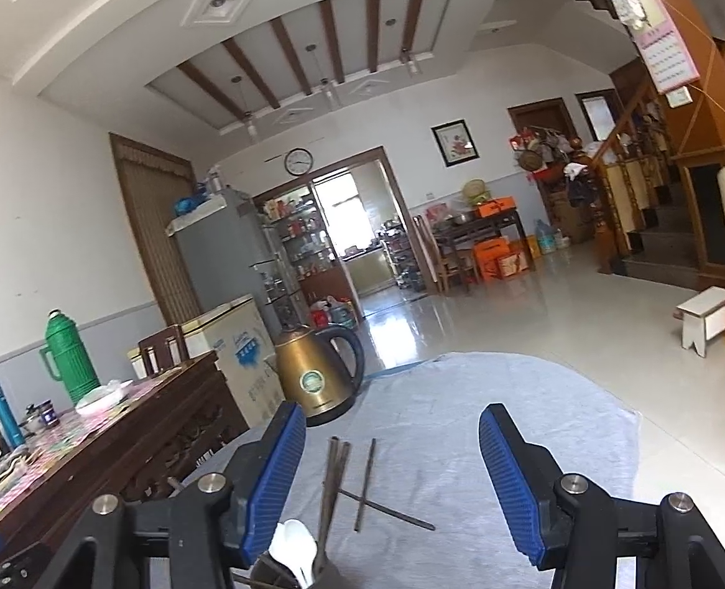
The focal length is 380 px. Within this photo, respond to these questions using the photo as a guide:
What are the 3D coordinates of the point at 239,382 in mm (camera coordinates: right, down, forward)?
(-717, 502, 2099)

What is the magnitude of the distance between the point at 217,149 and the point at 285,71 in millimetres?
1493

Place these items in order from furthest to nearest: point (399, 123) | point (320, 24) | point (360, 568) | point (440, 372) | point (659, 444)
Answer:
point (399, 123), point (320, 24), point (659, 444), point (440, 372), point (360, 568)

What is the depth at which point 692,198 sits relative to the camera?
4.917 ft

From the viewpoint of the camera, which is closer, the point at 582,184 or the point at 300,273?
the point at 582,184

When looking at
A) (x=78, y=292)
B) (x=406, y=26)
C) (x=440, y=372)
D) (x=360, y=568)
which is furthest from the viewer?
(x=406, y=26)

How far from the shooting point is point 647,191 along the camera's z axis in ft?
8.509

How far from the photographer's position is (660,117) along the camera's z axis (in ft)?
8.093

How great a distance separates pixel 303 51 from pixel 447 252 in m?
2.870

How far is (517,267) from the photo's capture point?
412.7 centimetres

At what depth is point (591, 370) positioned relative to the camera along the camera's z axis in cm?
160.7

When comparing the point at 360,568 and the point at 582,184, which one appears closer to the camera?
the point at 360,568

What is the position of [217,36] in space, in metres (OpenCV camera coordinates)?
(-1.059, -1.830, 2.117)

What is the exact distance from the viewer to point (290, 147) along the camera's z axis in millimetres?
4717

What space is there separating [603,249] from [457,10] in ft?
8.655

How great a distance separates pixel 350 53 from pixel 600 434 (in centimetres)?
396.8

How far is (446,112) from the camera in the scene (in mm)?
4574

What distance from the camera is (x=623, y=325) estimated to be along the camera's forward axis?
1.871 meters

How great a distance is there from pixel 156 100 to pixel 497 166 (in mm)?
4104

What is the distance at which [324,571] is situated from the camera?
26.3 cm

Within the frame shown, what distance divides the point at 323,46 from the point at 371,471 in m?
3.580

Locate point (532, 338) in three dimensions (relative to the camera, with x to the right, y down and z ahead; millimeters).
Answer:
(1103, 284, 2303)

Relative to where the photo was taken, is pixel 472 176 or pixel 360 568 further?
pixel 472 176
